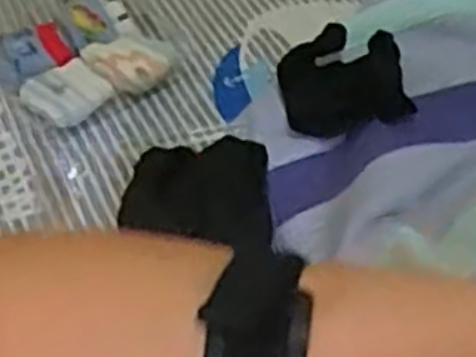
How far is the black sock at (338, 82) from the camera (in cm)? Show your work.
Edges: (280, 94), (401, 62)
Real size ≈ 8.7 cm
Size in pixels = √((401 - 280)² + (94 - 62)²) = 125 px
Focal length ≈ 900 px
Distance = focal length · real size / size in pixels = 900 · 8.7 / 125 = 62.6 cm
